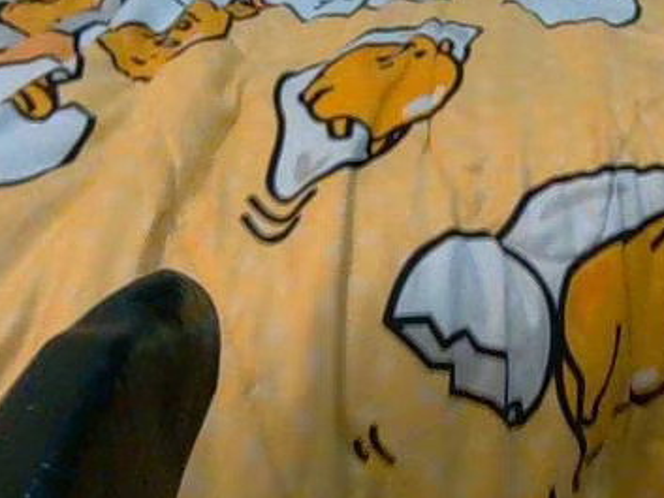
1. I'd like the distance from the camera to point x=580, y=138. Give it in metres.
0.458 m
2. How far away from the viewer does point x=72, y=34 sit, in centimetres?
64.4 cm
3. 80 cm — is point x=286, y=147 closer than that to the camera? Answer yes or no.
yes
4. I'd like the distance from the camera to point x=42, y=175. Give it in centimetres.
40.9 cm
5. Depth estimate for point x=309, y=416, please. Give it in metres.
0.350 m
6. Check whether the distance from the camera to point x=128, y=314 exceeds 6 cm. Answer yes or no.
yes
